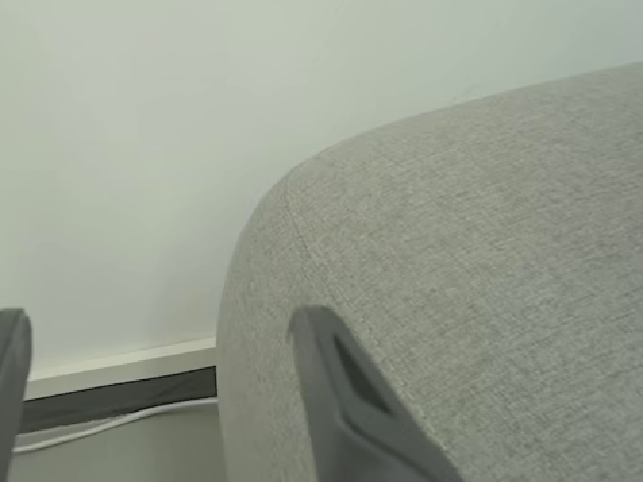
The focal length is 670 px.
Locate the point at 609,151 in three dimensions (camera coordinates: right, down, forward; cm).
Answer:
(9.0, -2.8, 24.9)

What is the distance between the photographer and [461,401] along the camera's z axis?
7.20 inches

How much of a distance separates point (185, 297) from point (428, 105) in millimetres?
222

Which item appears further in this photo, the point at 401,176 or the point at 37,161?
the point at 37,161

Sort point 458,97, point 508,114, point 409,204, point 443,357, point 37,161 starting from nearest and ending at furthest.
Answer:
1. point 443,357
2. point 409,204
3. point 508,114
4. point 37,161
5. point 458,97

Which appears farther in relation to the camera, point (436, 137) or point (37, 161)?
point (37, 161)

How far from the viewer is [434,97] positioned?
0.494 metres

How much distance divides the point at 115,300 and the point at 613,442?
40.2cm

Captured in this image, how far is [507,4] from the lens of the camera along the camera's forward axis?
0.474m

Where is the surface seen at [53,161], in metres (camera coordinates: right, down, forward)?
(-0.177, -0.055, 0.426)

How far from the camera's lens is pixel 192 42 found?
0.417m

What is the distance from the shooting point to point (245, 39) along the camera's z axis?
1.404 feet

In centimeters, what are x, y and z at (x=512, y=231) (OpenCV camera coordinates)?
(5.5, -0.2, 22.4)

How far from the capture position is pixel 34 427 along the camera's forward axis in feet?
1.709

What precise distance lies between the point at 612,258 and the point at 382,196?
8.1 centimetres

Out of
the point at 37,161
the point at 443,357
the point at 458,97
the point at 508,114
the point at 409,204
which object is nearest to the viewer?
the point at 443,357

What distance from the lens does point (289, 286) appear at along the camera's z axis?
0.255 meters

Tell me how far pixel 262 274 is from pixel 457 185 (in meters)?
0.080

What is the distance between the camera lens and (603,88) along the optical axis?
0.295m

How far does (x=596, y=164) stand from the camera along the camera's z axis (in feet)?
0.805

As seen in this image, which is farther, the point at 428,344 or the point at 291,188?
the point at 291,188

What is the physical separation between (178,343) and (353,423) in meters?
0.472

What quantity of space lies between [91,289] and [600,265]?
14.85 inches
